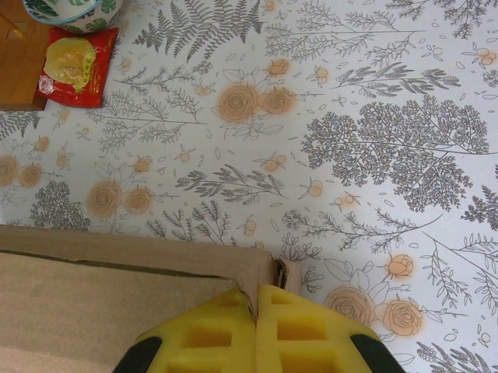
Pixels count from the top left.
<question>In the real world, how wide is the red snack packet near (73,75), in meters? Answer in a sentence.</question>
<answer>To fit around the red snack packet near (73,75), the fingers should spread 0.070 meters.</answer>
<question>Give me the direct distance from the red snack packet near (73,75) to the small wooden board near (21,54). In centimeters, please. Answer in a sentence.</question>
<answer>The 3D distance between the red snack packet near (73,75) and the small wooden board near (21,54) comes to 9.1 centimeters.</answer>
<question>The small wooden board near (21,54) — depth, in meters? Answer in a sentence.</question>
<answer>From where the picture was taken, the small wooden board near (21,54) is about 0.375 meters away.</answer>
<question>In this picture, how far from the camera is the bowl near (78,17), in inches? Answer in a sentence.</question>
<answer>The distance between the lens and the bowl near (78,17) is 12.6 inches.</answer>
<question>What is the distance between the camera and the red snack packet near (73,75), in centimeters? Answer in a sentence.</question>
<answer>The red snack packet near (73,75) sits 35.0 centimeters from the camera.</answer>
